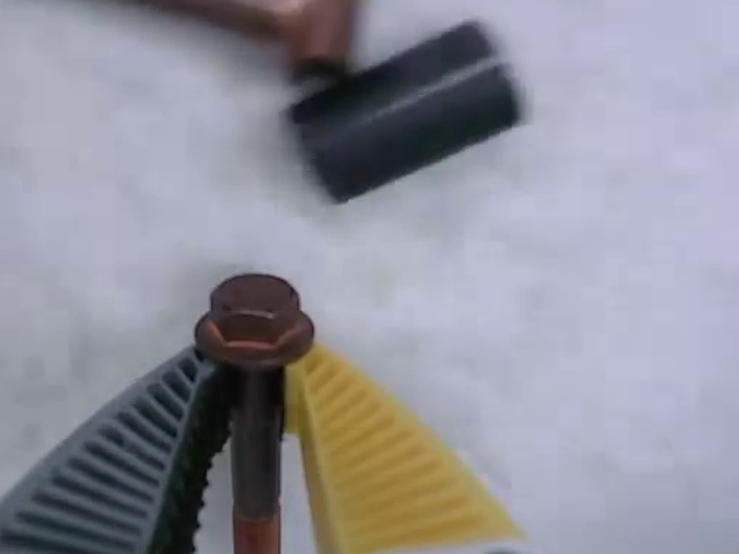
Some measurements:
Query: Which side should I shove the copper bolt located at (252, 322) from, right or left, so it slides out of the frame across the closer side edge?
Result: right
Query: To tow the copper bolt located at (252, 322) toward the nearer side edge of the picture, do you pull it left?
Result: yes
